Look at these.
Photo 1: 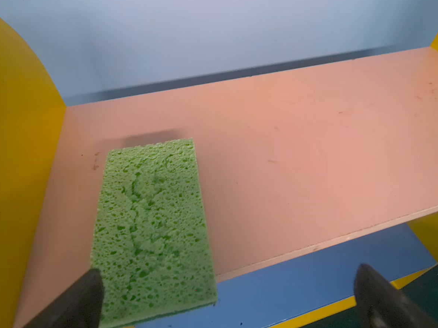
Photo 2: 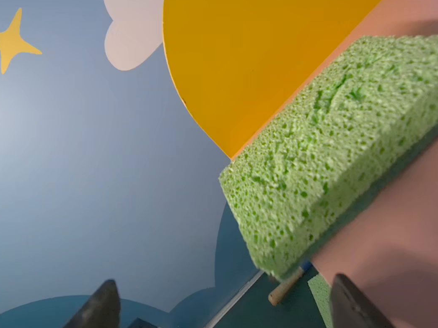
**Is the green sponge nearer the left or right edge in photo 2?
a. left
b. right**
b

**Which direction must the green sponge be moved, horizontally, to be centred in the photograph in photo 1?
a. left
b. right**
b

